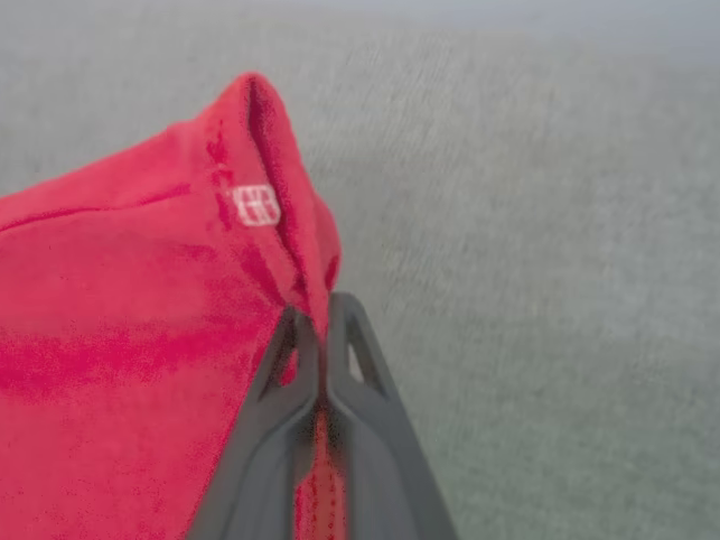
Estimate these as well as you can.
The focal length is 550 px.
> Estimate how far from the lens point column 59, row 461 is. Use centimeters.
16.1 centimeters
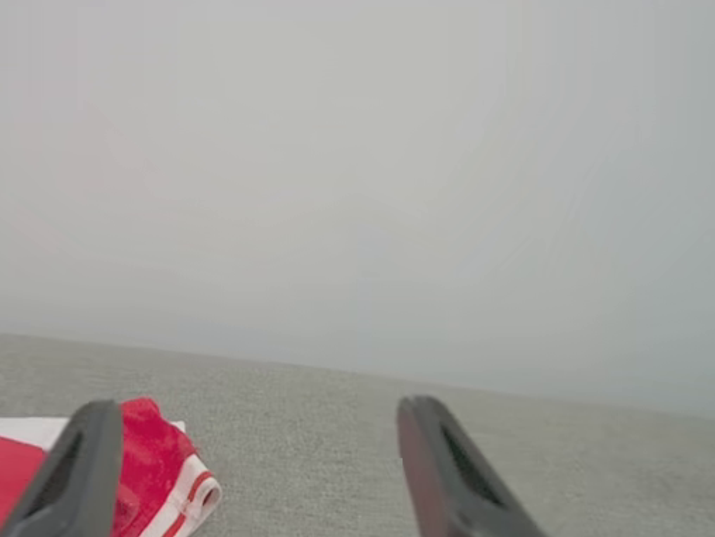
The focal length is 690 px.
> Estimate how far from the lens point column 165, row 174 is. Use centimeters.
55.1 centimeters
